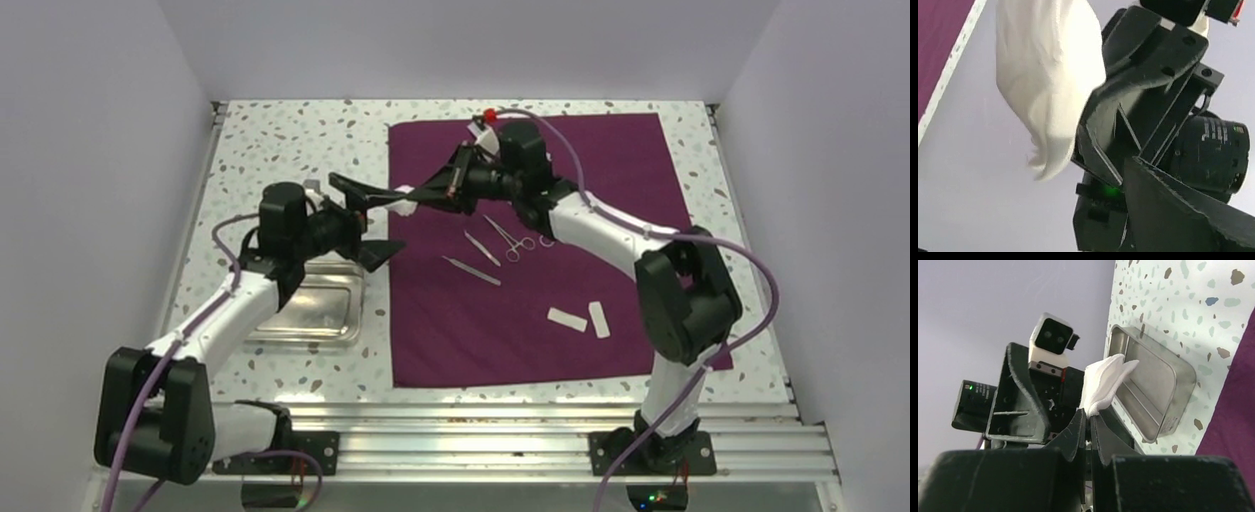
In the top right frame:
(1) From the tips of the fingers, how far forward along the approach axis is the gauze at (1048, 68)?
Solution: Estimated 0.9 centimeters.
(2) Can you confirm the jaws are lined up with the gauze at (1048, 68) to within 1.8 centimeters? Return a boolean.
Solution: False
